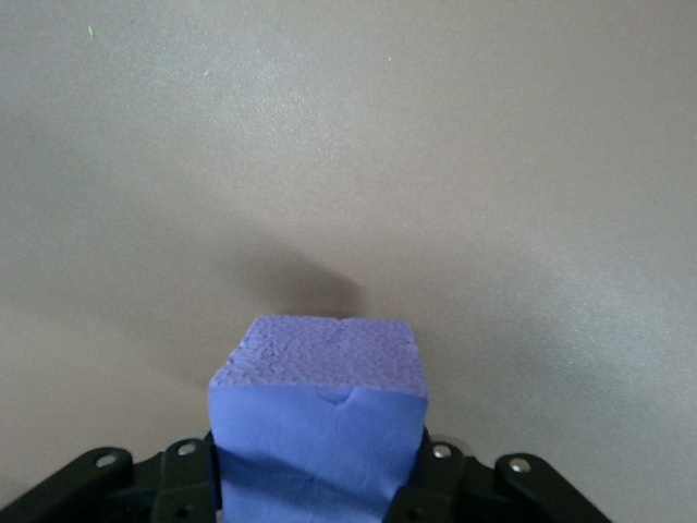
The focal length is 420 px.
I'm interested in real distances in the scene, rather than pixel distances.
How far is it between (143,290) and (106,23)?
11.5 cm

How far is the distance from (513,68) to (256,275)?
143 millimetres

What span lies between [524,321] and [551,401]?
43mm

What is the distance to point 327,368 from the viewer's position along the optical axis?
125mm

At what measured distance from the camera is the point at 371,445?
0.115 m

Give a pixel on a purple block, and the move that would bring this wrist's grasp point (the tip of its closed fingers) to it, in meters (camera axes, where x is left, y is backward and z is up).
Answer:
[318, 418], offset (-0.001, 0.050, 0.021)

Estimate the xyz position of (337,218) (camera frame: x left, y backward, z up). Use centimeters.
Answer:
(0.7, -18.9, 2.1)

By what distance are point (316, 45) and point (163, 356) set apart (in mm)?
157

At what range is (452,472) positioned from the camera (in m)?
0.106

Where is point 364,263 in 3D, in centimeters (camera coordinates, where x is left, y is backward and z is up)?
(-0.6, -19.2, 0.1)

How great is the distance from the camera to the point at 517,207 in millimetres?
187

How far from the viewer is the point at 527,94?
0.589 ft

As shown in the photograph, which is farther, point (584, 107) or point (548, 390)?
point (548, 390)

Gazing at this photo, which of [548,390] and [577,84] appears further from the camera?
[548,390]

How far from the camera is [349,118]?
0.596ft

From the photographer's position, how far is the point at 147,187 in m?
0.187

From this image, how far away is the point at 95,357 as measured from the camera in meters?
0.200

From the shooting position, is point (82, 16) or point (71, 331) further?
point (71, 331)
